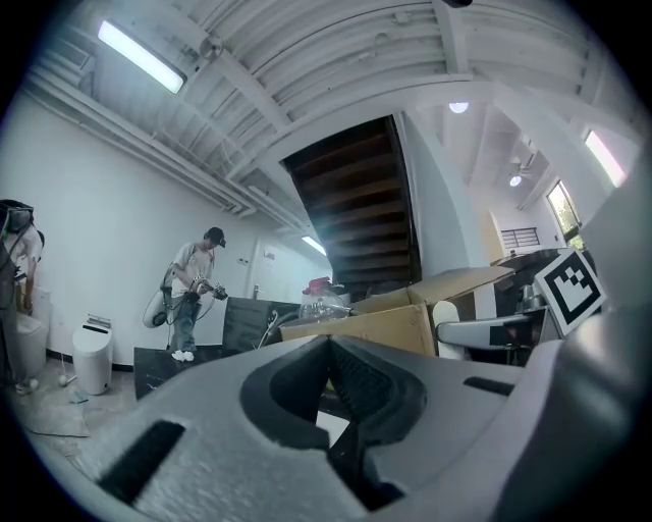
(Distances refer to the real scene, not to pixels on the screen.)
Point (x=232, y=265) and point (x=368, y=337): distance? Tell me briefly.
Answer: Point (x=232, y=265) and point (x=368, y=337) are 263.5 centimeters apart.
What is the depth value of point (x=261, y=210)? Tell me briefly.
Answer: The camera sees point (x=261, y=210) at a depth of 261.6 centimeters.
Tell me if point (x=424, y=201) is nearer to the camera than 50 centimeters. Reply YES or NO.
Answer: NO.
